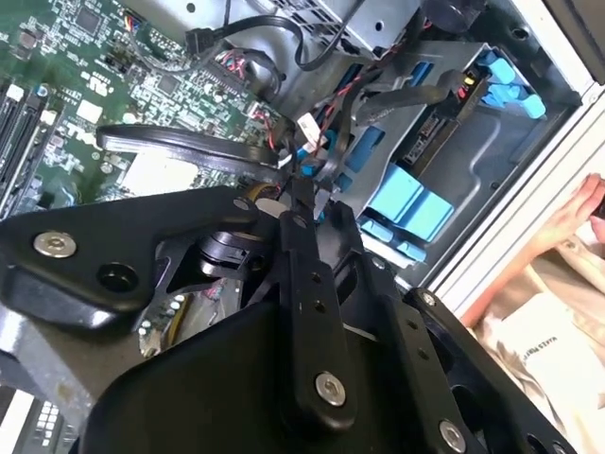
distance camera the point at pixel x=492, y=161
23.7 centimetres
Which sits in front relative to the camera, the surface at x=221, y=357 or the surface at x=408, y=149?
The surface at x=221, y=357
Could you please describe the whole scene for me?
A black robotic gripper reaches into what looks like an open computer case, with a green circuit board on the left and bundled cables near the middle. Bright blue plastic parts sit in the metal and dark interior on the right. Beyond the edge of the case, part of a person in light-coloured clothing is visible.
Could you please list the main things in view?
Gripper, circuit board, cables, blue plastic parts, computer case, person
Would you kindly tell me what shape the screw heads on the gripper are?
Round
